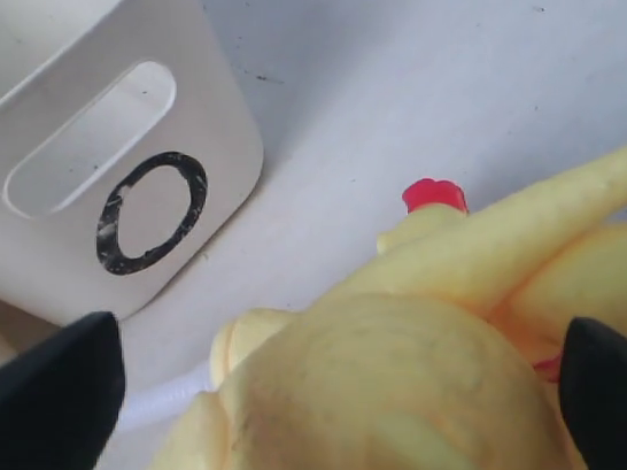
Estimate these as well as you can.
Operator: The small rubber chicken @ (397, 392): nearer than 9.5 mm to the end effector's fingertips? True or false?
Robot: false
